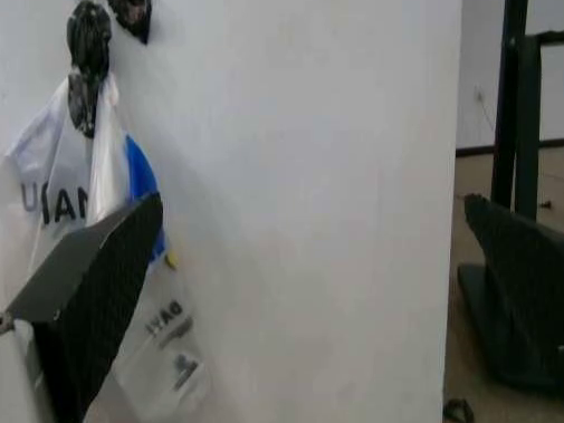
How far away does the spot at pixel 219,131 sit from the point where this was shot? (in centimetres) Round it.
51 cm
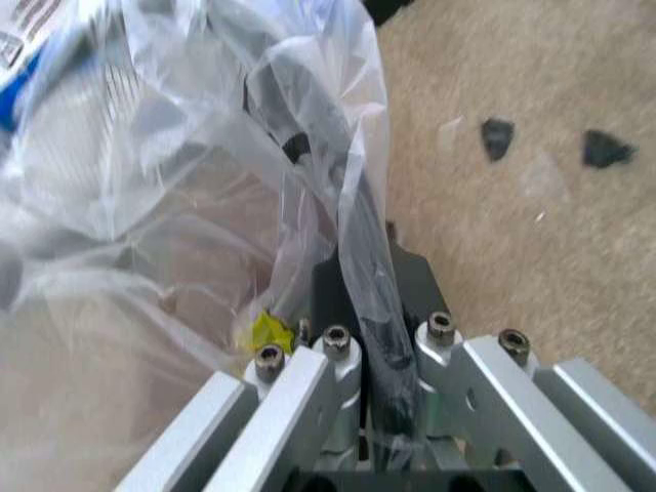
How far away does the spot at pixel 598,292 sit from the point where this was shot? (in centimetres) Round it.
32 cm
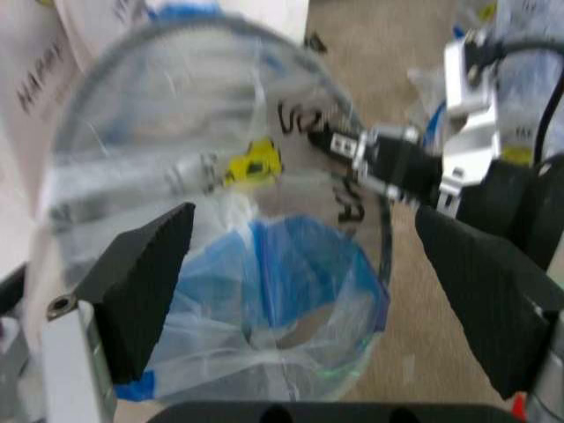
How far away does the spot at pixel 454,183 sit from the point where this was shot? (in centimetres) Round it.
19 cm
